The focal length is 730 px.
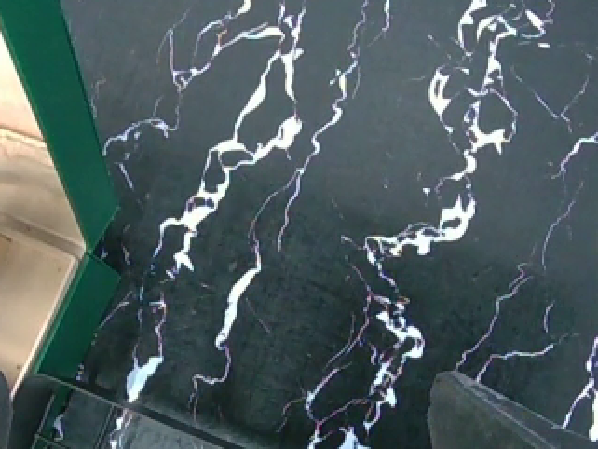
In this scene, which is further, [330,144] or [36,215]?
[330,144]

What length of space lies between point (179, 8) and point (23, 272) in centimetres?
18.6

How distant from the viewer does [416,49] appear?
44.1cm

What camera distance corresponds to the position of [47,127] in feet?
0.882

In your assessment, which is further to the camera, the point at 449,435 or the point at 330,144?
the point at 330,144

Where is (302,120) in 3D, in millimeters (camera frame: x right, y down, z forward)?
(1, -59, 432)

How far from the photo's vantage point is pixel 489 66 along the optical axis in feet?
1.435

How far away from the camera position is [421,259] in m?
0.408

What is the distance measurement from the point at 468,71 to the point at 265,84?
116mm

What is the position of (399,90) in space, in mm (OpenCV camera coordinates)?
(56, -76, 435)

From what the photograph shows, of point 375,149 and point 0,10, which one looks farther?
point 375,149

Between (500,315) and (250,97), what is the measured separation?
18.7 centimetres

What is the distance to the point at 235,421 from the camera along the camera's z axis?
1.268 feet

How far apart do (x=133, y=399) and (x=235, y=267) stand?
93 mm

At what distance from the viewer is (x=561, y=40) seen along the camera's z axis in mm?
440

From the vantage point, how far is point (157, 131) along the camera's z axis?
433 mm

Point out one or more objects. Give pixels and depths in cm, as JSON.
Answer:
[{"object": "black white-veined table", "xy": [462, 118], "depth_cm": 42.9}]

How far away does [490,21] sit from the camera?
445 mm
